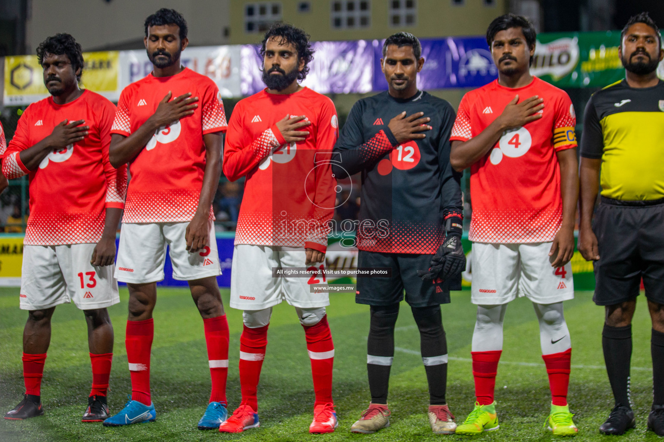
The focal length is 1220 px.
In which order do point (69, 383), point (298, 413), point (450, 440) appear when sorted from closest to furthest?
point (450, 440)
point (298, 413)
point (69, 383)

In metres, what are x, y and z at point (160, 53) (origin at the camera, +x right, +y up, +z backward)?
(-1.01, 0.99, -7.19)

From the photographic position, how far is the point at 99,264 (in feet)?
24.0

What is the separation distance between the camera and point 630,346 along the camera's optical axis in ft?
22.8

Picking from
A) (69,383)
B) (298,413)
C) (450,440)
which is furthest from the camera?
(69,383)

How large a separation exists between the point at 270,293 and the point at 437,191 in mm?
1108

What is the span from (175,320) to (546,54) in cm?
944

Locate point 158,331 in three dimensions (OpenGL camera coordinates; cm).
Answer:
(-195, -124, -1375)

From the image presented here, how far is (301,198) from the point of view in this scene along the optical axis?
700cm

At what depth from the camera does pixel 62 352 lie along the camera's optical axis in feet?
37.1

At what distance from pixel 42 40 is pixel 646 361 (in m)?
5.89

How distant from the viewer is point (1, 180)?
802 centimetres

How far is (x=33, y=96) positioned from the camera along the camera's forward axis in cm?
2395

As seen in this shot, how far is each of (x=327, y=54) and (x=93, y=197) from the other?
1578 centimetres

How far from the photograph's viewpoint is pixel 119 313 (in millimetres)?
16078

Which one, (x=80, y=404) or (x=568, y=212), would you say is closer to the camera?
(x=568, y=212)

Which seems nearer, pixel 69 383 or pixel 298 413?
pixel 298 413

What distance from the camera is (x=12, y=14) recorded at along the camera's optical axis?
26.8 ft

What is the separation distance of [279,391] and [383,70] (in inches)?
113

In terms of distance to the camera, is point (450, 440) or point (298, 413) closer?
point (450, 440)

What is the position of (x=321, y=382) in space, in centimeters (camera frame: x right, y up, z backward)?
(-6, -93, -704)

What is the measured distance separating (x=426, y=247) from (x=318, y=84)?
16.8m

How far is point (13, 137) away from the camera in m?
7.95
